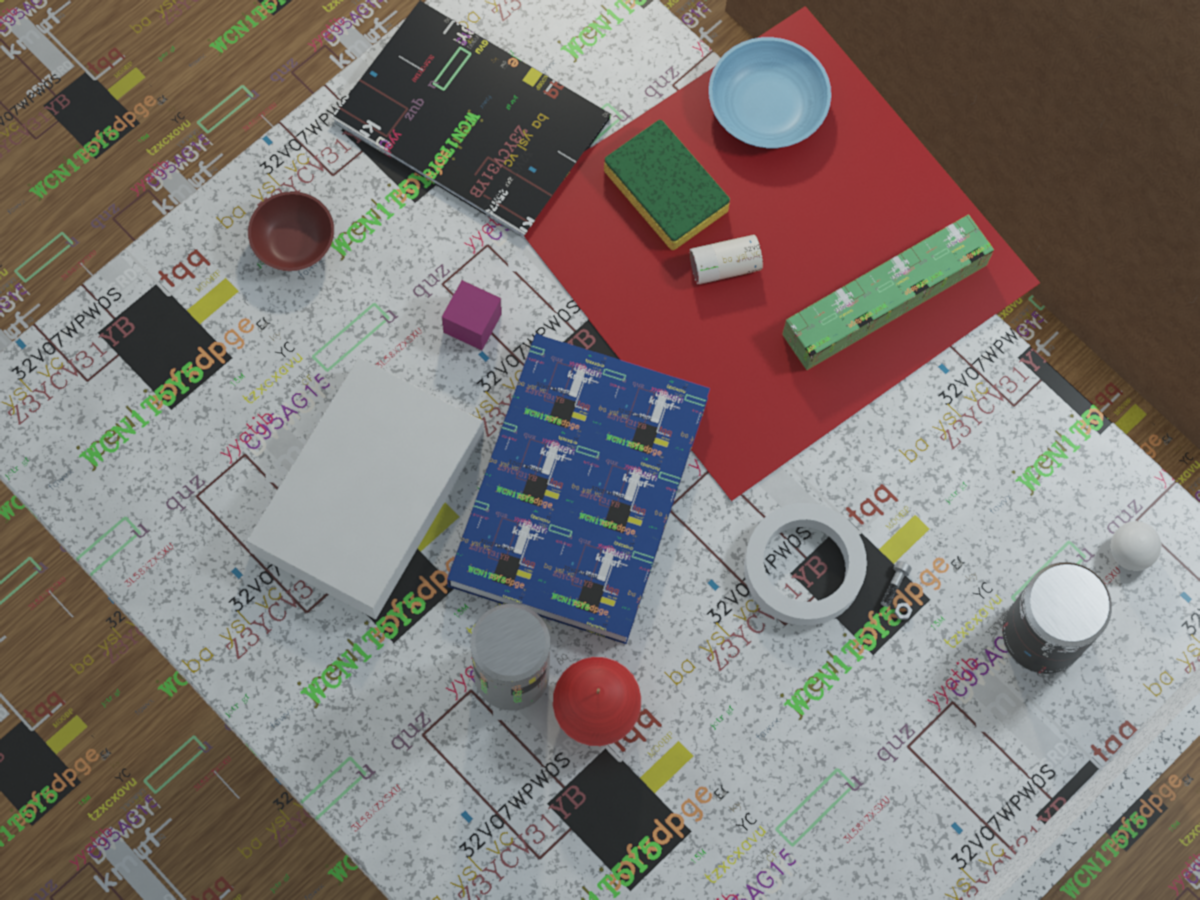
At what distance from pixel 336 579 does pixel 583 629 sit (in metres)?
0.221

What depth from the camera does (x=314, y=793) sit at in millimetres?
2016

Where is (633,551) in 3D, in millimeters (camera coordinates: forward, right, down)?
(2062, 29, 89)

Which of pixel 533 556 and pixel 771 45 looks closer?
pixel 533 556

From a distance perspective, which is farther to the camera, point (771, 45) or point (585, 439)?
point (771, 45)

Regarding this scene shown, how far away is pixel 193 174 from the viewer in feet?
9.474

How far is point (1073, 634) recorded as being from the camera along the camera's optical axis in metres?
1.964

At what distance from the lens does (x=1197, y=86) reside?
2267 millimetres

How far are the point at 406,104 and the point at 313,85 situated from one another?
29.51 inches

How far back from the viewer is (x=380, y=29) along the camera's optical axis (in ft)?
9.702

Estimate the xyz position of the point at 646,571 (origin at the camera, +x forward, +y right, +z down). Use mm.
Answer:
(2056, 41, 107)

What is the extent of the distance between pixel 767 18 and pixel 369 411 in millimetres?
1036

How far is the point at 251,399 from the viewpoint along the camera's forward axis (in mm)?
2127

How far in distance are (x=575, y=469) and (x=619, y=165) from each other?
30.0cm

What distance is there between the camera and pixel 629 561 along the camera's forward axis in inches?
81.06

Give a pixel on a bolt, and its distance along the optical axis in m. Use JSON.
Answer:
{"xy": [896, 581], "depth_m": 2.077}

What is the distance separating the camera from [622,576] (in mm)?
2054

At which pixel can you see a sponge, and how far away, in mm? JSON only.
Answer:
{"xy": [666, 184], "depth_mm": 2175}
